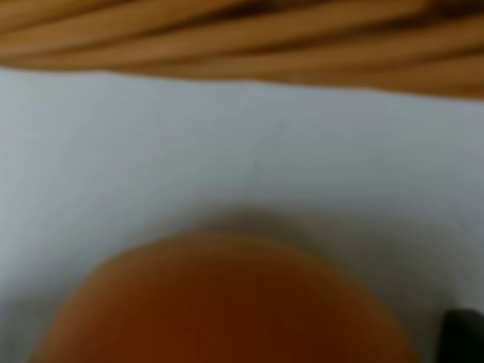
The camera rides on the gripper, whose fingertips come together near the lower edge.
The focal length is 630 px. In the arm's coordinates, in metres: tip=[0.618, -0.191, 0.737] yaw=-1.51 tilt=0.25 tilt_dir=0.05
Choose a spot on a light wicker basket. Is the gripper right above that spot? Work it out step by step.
Light wicker basket: pixel (400, 11)
Where the gripper would land: (210, 351)
Error right in the picture ~ 0.033 m
Error up in the picture ~ 0.062 m
Picture right, in the arm's axes = (cos(yaw), sin(yaw)) = (cos(-1.51), sin(-1.51)) = (0.061, -0.998)
Picture up, in the arm's axes = (-sin(yaw), cos(yaw)) = (0.998, 0.061)
Move = error right * picture right + error up * picture up = 0.033 * (0.061, -0.998) + 0.062 * (0.998, 0.061) = (0.064, -0.029) m
Goal = tip + move = (0.618, -0.191) + (0.064, -0.029) = (0.682, -0.220) m
Length of the move = sqrt(0.064**2 + (-0.029)**2) = 0.070 m
Lined up (within 0.02 m)? 0.070 >= 0.02, so no
